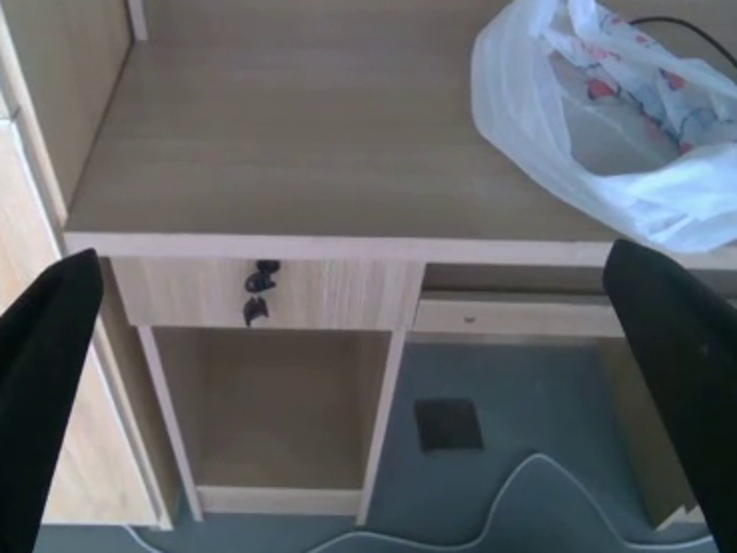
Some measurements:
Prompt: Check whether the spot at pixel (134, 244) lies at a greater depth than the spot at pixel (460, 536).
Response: no

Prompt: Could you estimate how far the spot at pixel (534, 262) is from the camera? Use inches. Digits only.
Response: 21.8

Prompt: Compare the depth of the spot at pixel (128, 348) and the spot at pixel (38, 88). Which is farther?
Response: spot at pixel (128, 348)

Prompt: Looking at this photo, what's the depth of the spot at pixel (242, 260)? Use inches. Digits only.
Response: 21.5

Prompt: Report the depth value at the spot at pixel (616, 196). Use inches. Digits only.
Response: 19.5

